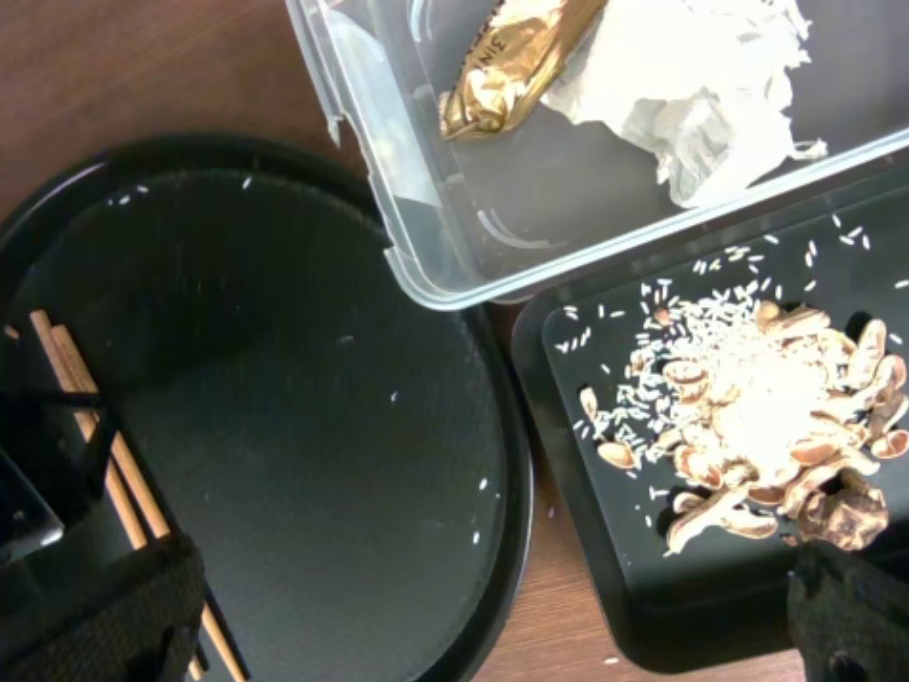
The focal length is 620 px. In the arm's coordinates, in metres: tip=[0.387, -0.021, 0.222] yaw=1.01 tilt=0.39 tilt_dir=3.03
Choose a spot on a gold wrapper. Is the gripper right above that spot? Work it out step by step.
Gold wrapper: pixel (533, 29)
Where the gripper would land: (572, 378)
Error right in the picture ≈ -0.019 m
Error up in the picture ≈ 0.162 m
Picture right, in the arm's axes = (cos(yaw), sin(yaw)) = (cos(1.01), sin(1.01)) = (0.532, 0.847)
Picture up, in the arm's axes = (-sin(yaw), cos(yaw)) = (-0.847, 0.532)
Move = error right × picture right + error up × picture up = -0.019 × (0.532, 0.847) + 0.162 × (-0.847, 0.532) = (-0.147, 0.070) m
Goal = tip + move = (0.387, -0.021) + (-0.147, 0.070) = (0.240, 0.049) m
Distance to move = √((-0.147)² + 0.070²) = 0.163 m
Lined up (within 0.02 m)? 0.163 ≥ 0.02, so no
